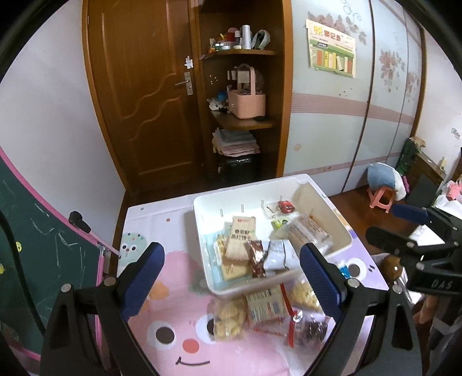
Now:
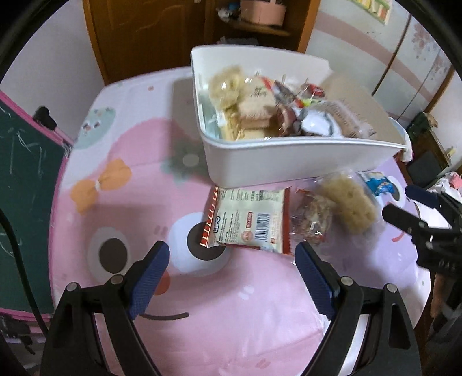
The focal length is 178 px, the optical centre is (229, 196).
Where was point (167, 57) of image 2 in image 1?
[171, 150]
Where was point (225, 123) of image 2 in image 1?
[221, 262]
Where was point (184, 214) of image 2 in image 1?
[203, 314]
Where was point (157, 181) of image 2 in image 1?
[186, 296]
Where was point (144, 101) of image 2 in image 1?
[166, 233]
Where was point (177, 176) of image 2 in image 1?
[197, 294]
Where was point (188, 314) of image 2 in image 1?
[209, 361]
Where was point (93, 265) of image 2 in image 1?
[152, 340]
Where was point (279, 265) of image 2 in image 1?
[256, 336]
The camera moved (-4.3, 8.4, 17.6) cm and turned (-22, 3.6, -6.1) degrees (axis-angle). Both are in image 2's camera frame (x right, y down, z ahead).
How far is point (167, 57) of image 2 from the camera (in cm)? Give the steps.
Same point in image 1: (171, 150)
Lens distortion: too large to triangulate
Estimated depth ~ 100.1 cm
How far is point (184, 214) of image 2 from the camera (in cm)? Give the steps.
Same point in image 1: (203, 314)
Lens distortion: too large to triangulate
Estimated depth ~ 19.1 cm
